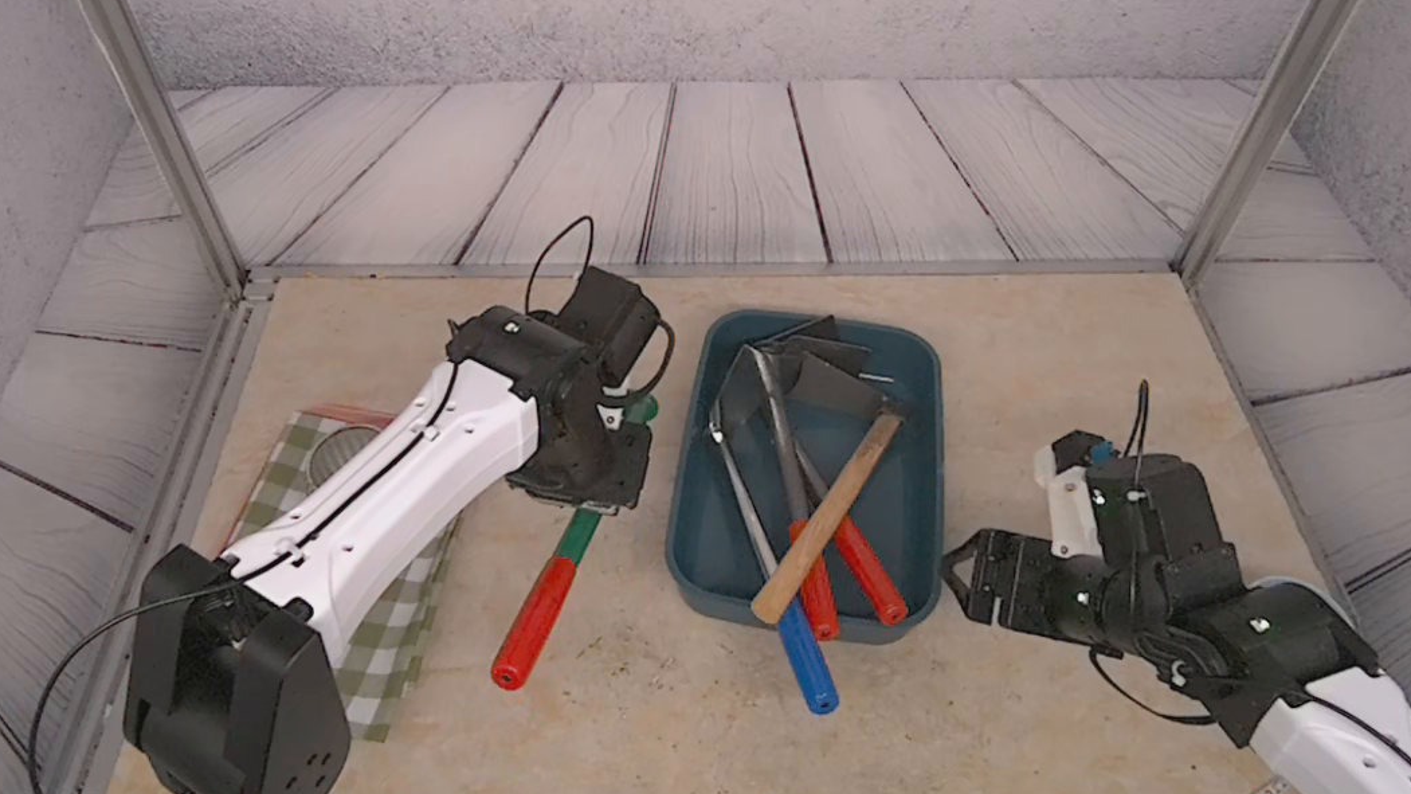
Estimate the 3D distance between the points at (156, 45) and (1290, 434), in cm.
125.2
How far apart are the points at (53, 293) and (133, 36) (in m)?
0.277
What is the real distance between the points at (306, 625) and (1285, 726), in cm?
48.3
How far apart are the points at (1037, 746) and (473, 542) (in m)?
0.545
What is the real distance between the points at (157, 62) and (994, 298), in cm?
96.1
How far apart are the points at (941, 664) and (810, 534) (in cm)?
18.3
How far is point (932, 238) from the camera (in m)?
1.245
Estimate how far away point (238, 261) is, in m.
1.249
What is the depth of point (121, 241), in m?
1.038
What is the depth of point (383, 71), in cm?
107.1
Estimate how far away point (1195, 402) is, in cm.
111.0
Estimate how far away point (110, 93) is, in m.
1.023
